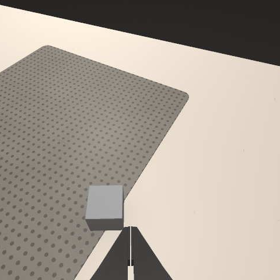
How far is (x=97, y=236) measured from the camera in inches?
7.79

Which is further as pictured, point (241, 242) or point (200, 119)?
point (200, 119)

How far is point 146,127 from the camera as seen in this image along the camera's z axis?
0.918 ft

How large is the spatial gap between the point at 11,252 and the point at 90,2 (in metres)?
2.438

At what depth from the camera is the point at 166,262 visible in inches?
7.38

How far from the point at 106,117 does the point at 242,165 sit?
172 millimetres

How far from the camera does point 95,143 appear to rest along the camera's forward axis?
263mm

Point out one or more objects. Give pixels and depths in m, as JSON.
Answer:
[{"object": "block", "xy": [105, 207], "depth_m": 0.184}]

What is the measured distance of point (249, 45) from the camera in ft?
5.524

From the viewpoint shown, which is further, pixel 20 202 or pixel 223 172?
pixel 223 172

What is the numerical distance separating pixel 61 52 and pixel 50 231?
0.304 meters

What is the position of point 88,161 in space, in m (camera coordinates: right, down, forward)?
(-0.056, 0.024, 0.247)

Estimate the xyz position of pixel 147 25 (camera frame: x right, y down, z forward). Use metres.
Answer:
(0.059, -0.942, 1.855)

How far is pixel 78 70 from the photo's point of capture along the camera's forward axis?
0.354m

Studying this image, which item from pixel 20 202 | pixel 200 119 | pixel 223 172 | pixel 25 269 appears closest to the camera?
pixel 25 269

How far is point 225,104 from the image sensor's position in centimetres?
31.3

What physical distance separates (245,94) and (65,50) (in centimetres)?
30.6

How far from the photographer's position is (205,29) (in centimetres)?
182.6
